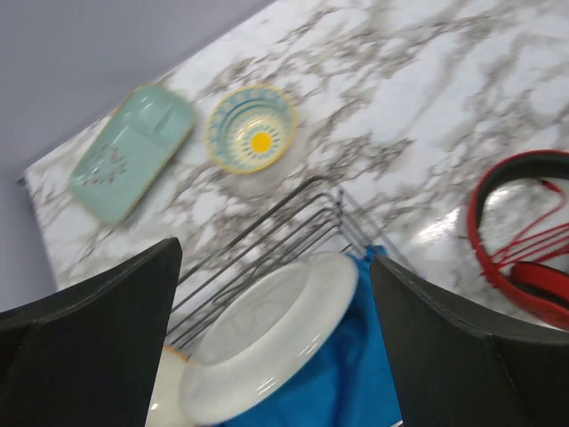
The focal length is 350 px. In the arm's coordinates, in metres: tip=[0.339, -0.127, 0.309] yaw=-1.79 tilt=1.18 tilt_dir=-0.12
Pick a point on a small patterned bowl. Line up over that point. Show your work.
Small patterned bowl: pixel (252, 126)
Where the gripper would land: (320, 289)
Offset right in the picture ~ -0.110 m
Offset up in the picture ~ 0.240 m
Picture right, in the arm's axes = (cos(yaw), sin(yaw)) = (cos(-1.79), sin(-1.79)) = (-0.217, -0.976)
Picture up, in the arm's axes = (-sin(yaw), cos(yaw)) = (0.976, -0.217)
Move = offset right * picture right + offset up * picture up = -0.110 * (-0.217, -0.976) + 0.240 * (0.976, -0.217) = (0.258, 0.055) m
Goal = tip + move = (0.339, -0.127) + (0.258, 0.055) = (0.597, -0.072) m
Distance to move = sqrt(0.258**2 + 0.055**2) = 0.264 m
Already lined up (within 0.02 m)? 0.264 >= 0.02, so no
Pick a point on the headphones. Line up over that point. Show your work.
Headphones: pixel (536, 286)
Where the gripper would land: (320, 289)
Offset right in the picture ~ 0.195 m
Offset up in the picture ~ 0.007 m
Picture right, in the arm's axes = (cos(yaw), sin(yaw)) = (cos(-1.79), sin(-1.79)) = (-0.217, -0.976)
Picture up, in the arm's axes = (-sin(yaw), cos(yaw)) = (0.976, -0.217)
Move = offset right * picture right + offset up * picture up = 0.195 * (-0.217, -0.976) + 0.007 * (0.976, -0.217) = (-0.035, -0.192) m
Goal = tip + move = (0.339, -0.127) + (-0.035, -0.192) = (0.304, -0.319) m
Distance to move = sqrt((-0.035)**2 + (-0.192)**2) = 0.195 m
Already lined up (within 0.02 m)? 0.195 >= 0.02, so no
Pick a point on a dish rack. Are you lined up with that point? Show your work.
Dish rack: pixel (318, 218)
Where the gripper would land: (320, 289)
Offset right in the picture ~ -0.022 m
Offset up in the picture ~ 0.104 m
Picture right, in the arm's axes = (cos(yaw), sin(yaw)) = (cos(-1.79), sin(-1.79)) = (-0.217, -0.976)
Picture up, in the arm's axes = (-sin(yaw), cos(yaw)) = (0.976, -0.217)
Move = offset right * picture right + offset up * picture up = -0.022 * (-0.217, -0.976) + 0.104 * (0.976, -0.217) = (0.106, -0.001) m
Goal = tip + move = (0.339, -0.127) + (0.106, -0.001) = (0.445, -0.128) m
Distance to move = sqrt(0.106**2 + (-0.001)**2) = 0.106 m
Lined up (within 0.02 m)? 0.106 >= 0.02, so no
